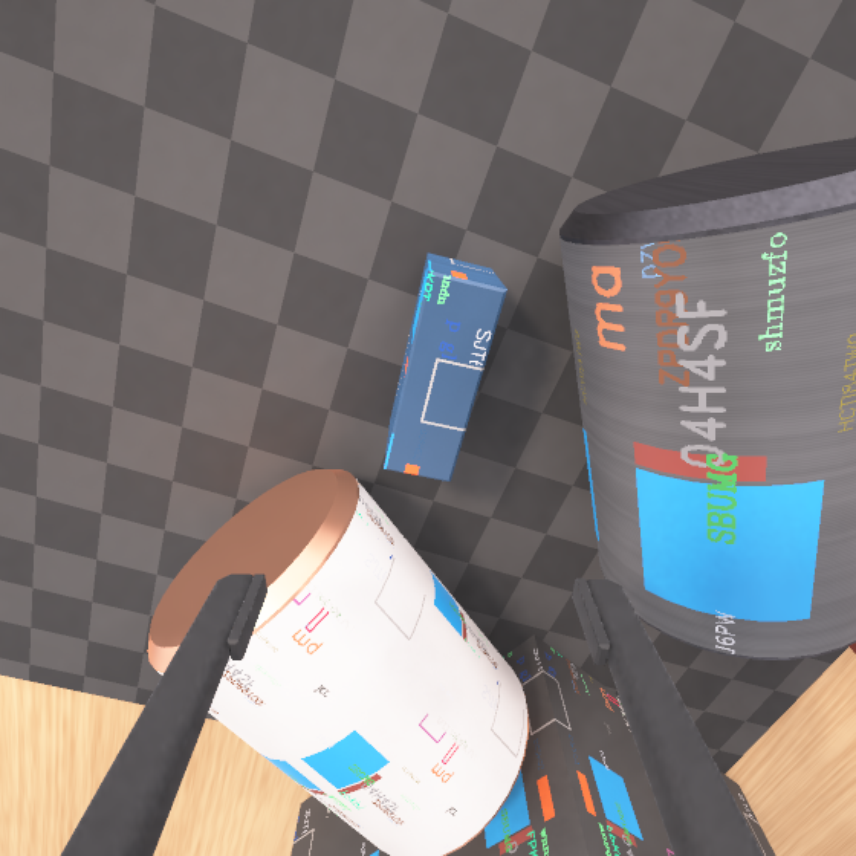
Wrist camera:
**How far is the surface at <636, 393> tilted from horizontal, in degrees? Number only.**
54

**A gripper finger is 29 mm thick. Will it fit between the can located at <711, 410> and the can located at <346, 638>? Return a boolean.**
True

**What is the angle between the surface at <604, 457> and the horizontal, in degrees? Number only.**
76

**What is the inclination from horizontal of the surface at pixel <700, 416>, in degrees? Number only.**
33

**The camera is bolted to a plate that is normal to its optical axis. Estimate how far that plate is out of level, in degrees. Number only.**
26

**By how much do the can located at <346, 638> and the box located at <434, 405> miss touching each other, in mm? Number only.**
11

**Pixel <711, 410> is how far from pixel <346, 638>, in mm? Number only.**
99

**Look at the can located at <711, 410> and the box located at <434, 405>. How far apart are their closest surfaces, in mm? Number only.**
14

